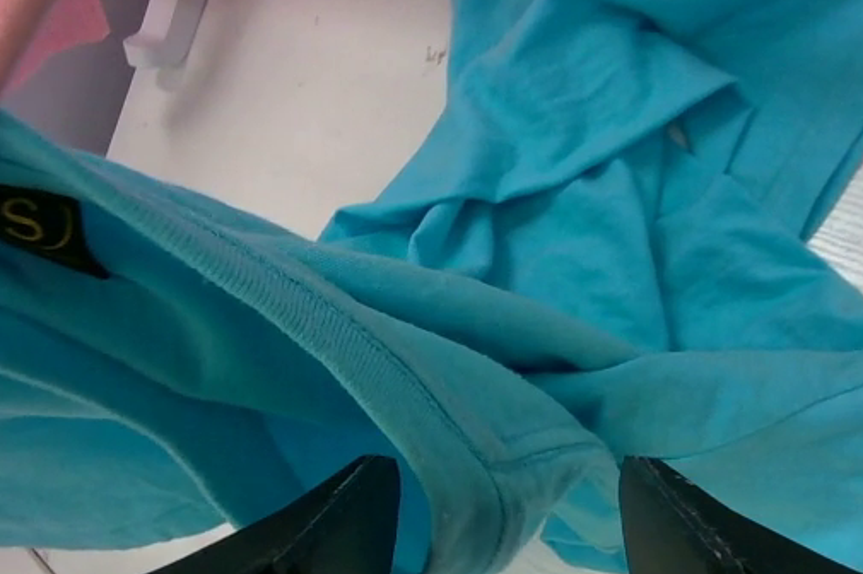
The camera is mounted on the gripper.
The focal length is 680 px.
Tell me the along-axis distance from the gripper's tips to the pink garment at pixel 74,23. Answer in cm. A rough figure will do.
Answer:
To be level with the pink garment at pixel 74,23, the gripper must still advance 33 cm.
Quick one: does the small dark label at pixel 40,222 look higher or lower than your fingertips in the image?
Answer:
The small dark label at pixel 40,222 is higher in the image.
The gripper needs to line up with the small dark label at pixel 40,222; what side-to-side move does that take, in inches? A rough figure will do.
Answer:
Seen from the wrist camera, the small dark label at pixel 40,222 is offset from the fingertips by 3 in left.
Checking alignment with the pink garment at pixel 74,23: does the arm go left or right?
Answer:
To line up with the pink garment at pixel 74,23, the gripper must shift left.
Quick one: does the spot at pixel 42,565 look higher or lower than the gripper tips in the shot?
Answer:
In the shot, the spot at pixel 42,565 appears lower than the gripper tips.
